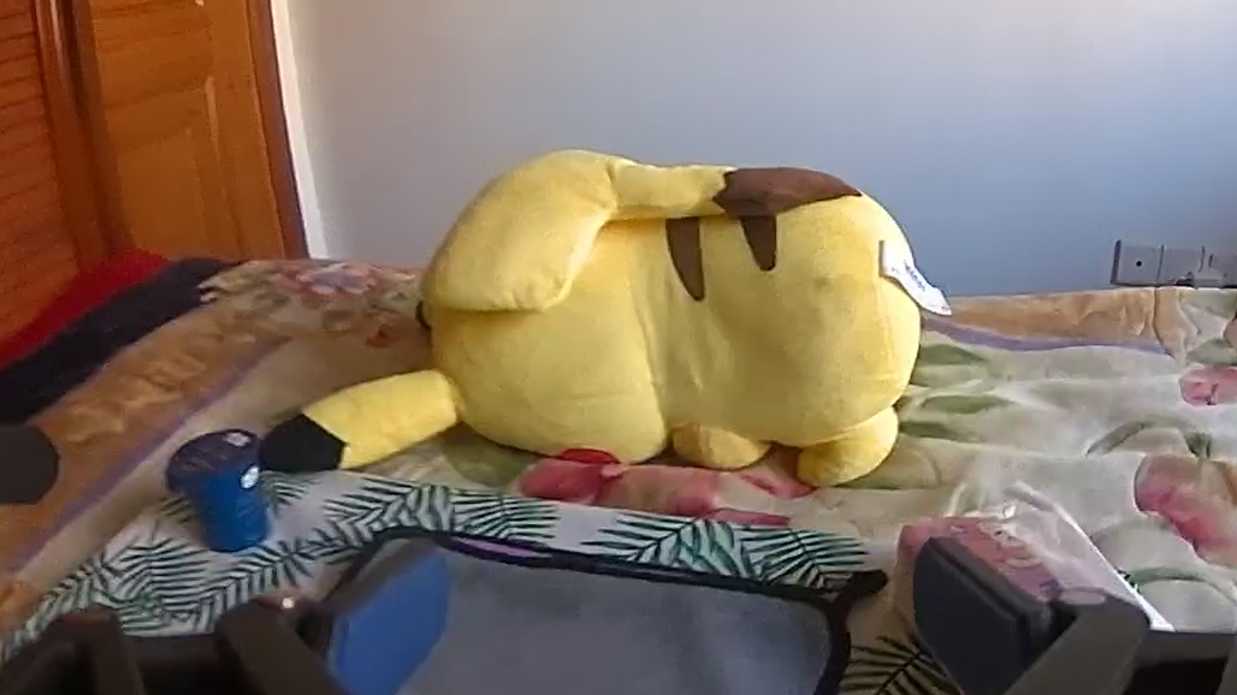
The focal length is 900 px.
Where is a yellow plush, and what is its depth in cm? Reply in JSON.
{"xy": [617, 307], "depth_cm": 64.6}
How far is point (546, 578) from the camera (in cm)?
50.6
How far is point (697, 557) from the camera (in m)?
0.530
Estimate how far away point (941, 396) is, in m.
0.722
